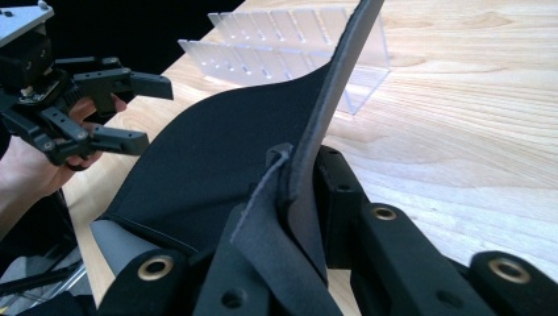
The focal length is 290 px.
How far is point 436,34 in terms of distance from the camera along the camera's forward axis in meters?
0.290

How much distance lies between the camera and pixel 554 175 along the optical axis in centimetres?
16.8

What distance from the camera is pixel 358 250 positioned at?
0.074m

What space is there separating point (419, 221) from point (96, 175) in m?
0.424

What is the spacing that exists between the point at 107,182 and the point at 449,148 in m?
0.406

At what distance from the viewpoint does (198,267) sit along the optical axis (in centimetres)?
6.7

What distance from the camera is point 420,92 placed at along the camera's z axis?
25.1cm

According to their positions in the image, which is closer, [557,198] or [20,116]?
[557,198]

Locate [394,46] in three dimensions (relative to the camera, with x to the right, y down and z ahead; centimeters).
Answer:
(12.4, -11.9, 30.7)

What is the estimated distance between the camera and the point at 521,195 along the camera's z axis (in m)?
0.170

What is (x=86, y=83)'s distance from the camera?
259 millimetres

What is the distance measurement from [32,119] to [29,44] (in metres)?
0.056

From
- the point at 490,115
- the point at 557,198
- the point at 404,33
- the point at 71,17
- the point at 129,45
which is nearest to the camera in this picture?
the point at 557,198

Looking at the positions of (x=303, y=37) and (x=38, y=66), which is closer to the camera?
(x=38, y=66)

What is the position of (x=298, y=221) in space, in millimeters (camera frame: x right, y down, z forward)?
(5, 16, 72)

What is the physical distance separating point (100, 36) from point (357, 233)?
2.658 feet

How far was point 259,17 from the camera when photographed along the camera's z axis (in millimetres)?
365

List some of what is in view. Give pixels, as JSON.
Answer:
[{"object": "thin black fabric", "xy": [211, 158]}]
